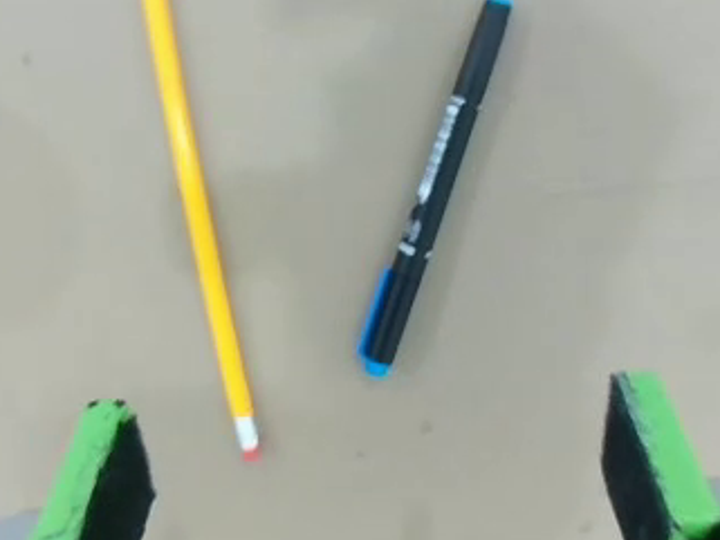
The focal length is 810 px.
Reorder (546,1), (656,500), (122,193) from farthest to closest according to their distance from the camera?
(122,193), (546,1), (656,500)

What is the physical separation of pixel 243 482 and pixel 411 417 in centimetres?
6.9

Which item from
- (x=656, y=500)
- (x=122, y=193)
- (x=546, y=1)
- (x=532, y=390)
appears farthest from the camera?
(x=532, y=390)

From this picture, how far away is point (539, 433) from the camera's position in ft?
0.962

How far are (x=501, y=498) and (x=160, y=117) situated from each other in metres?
0.188

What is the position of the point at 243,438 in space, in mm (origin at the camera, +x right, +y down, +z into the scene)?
(-42, 61, 289)

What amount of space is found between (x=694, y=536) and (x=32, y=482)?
27.7 centimetres

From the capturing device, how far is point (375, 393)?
288 mm

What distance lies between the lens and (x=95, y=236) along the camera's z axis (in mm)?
271

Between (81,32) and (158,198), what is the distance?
62mm

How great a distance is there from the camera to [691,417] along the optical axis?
0.292 meters

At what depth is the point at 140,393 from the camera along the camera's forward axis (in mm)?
290

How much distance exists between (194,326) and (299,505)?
0.269ft

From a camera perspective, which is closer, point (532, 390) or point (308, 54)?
point (308, 54)

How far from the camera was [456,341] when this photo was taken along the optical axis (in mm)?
282

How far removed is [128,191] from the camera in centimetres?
26.7

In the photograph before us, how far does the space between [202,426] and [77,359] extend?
5.2 cm

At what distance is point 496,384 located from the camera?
0.287m

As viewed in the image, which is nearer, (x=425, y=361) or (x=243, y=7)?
(x=243, y=7)

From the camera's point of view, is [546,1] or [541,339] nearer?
[546,1]

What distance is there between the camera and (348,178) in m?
0.265

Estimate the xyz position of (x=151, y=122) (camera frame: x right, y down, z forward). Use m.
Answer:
(-0.069, -0.048, 0.259)

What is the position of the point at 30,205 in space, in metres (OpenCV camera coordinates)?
(-0.115, -0.022, 0.268)
